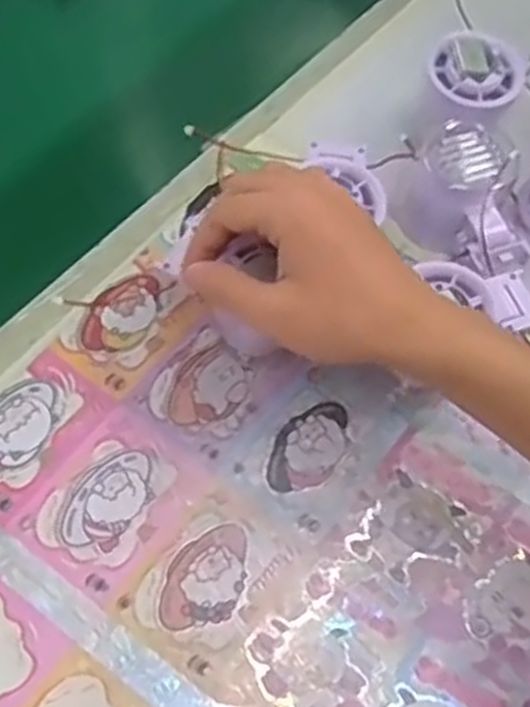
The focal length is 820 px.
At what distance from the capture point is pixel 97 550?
16.11 inches

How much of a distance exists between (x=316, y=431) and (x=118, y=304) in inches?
5.28

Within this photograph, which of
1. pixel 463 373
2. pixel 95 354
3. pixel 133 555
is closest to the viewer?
pixel 463 373

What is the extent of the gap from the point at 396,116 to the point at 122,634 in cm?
36.1

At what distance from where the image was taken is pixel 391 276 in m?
0.38

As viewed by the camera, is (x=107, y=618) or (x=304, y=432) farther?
(x=304, y=432)

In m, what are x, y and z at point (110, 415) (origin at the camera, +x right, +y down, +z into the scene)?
(-0.085, 0.035, 0.444)

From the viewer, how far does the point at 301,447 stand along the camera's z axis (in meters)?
0.45

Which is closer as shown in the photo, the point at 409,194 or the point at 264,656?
the point at 264,656

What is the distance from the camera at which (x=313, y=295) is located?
0.39 meters

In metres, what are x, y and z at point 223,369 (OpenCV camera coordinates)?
(-0.024, 0.010, 0.464)

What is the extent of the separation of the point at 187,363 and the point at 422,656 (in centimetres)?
20.0

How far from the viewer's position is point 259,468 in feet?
1.44

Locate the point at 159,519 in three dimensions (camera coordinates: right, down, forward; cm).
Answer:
(-5.5, 8.7, 41.9)

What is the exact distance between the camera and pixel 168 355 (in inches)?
18.29

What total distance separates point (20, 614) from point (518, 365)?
10.33 inches

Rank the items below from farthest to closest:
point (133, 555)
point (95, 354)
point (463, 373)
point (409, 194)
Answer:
point (409, 194), point (95, 354), point (133, 555), point (463, 373)

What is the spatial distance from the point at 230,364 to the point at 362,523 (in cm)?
11.5

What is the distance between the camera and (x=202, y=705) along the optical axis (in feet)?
1.24

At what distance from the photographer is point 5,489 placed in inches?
16.43

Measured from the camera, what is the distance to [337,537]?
425 millimetres

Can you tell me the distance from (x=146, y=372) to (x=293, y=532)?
0.12m
